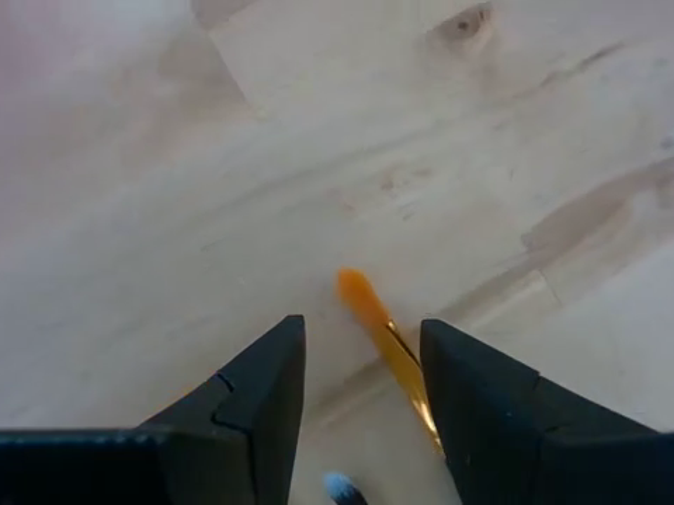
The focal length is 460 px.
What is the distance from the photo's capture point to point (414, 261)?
0.410 feet

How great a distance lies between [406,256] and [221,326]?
0.053m

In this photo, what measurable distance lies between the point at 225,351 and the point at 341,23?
0.099 metres

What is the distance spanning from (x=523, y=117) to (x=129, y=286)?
12.0 centimetres

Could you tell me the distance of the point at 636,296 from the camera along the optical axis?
128 mm

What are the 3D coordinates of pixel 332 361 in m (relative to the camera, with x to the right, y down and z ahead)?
(-0.001, 0.029, 0.120)

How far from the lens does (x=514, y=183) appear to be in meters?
0.130

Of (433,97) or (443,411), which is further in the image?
(433,97)

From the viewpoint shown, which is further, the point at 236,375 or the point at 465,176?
the point at 465,176

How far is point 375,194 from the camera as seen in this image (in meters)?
0.127

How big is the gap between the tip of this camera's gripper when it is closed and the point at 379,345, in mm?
13

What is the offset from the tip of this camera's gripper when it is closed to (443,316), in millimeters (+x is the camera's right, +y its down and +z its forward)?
(22, -3, 14)

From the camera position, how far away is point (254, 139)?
0.414ft

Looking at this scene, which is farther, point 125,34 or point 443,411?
point 125,34

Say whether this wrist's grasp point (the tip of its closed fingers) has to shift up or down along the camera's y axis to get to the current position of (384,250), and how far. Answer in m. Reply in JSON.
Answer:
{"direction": "up", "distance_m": 0.021}

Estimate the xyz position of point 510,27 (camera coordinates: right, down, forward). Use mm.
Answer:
(51, -67, 136)

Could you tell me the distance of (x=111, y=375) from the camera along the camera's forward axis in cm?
11.6

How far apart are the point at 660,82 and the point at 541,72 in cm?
3.6

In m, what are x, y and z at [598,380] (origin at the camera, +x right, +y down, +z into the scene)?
(0.071, 0.035, 0.124)

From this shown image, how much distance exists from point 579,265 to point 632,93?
0.180ft

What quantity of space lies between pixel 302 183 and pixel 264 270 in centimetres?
2.6

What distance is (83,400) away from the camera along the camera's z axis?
0.377 feet

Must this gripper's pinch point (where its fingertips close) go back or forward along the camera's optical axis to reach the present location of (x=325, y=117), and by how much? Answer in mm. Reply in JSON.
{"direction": "forward", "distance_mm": 19}

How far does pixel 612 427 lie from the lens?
0.060 meters

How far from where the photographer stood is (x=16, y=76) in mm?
124
